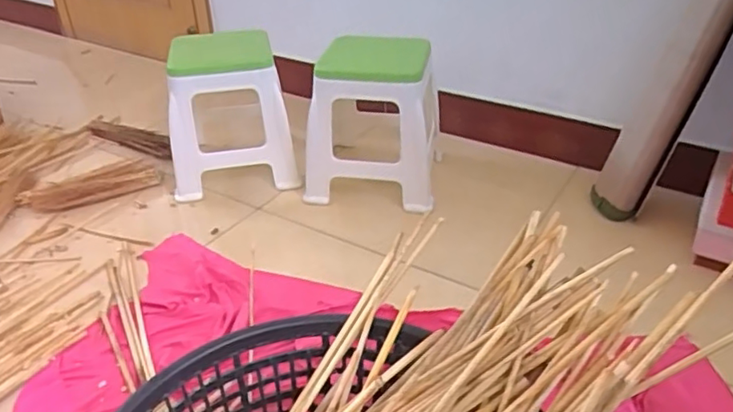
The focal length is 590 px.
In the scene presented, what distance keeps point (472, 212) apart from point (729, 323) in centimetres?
56.0

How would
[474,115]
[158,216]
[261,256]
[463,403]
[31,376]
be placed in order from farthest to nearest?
1. [474,115]
2. [158,216]
3. [261,256]
4. [31,376]
5. [463,403]

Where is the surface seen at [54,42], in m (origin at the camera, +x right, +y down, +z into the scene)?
(-1.293, -0.681, 2.452)

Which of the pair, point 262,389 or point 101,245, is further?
point 101,245

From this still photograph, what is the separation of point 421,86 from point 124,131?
895 mm

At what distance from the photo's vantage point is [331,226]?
1306 millimetres

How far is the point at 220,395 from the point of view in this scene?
29.16 inches

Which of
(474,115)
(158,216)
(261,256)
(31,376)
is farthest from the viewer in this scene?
(474,115)

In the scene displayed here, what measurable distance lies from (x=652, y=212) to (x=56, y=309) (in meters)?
1.23

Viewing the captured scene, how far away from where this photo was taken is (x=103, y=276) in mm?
1185

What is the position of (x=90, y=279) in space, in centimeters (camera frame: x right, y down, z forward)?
(-55.2, 14.7, 118.1)

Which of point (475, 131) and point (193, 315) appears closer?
point (193, 315)

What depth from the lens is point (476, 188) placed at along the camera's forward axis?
1.47m

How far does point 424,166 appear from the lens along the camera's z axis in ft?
4.38

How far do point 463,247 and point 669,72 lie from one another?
53.8 centimetres

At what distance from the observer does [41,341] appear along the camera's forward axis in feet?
3.40

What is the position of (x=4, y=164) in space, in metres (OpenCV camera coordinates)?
(-0.947, -0.108, 1.545)

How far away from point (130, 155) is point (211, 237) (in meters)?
0.47

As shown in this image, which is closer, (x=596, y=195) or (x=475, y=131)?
(x=596, y=195)

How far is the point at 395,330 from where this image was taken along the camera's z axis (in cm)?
67.9

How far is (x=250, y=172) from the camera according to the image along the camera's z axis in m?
1.43

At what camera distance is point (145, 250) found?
125.8 centimetres

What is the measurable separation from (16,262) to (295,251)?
1.879ft
